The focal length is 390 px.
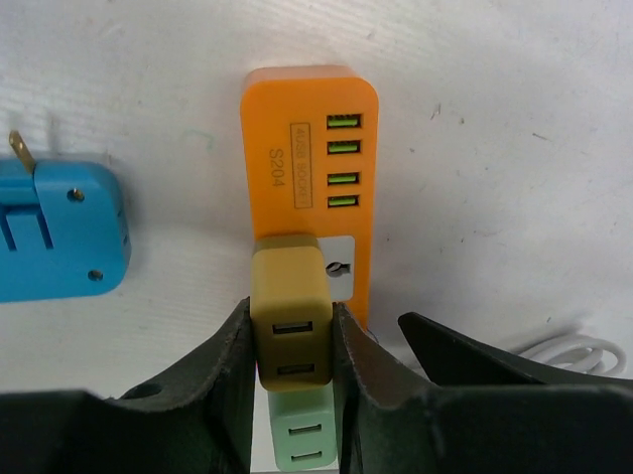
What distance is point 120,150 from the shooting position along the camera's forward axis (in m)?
0.159

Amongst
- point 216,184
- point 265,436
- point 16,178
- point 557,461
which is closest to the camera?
point 557,461

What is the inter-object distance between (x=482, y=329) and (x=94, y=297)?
233 mm

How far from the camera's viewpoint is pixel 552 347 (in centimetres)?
28.5

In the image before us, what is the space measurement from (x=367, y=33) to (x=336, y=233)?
0.270ft

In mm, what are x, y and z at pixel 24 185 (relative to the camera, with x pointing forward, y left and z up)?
(143, 107, 19)

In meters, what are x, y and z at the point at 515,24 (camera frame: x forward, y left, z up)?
(0.170, -0.087, 0.093)

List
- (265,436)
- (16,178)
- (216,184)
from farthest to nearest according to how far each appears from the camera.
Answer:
(265,436) > (216,184) > (16,178)

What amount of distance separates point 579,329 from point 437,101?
220 millimetres

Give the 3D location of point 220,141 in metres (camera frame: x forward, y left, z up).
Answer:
(0.166, 0.040, 0.040)

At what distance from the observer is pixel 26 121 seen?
0.147 metres

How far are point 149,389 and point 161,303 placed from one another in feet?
0.430

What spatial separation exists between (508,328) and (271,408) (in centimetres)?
19.3

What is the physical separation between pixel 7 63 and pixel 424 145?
6.62 inches

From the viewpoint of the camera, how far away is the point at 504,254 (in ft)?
0.766

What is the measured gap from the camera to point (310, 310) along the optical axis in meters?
0.125

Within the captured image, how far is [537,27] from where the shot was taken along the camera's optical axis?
17.3 centimetres

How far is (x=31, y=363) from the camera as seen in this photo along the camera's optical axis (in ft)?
0.646

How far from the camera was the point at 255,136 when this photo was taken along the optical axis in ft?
0.446

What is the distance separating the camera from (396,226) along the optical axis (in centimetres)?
20.7

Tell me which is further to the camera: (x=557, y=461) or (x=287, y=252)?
(x=287, y=252)

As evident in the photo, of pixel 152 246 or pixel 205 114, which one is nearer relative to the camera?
pixel 205 114

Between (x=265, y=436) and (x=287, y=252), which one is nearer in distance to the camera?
(x=287, y=252)
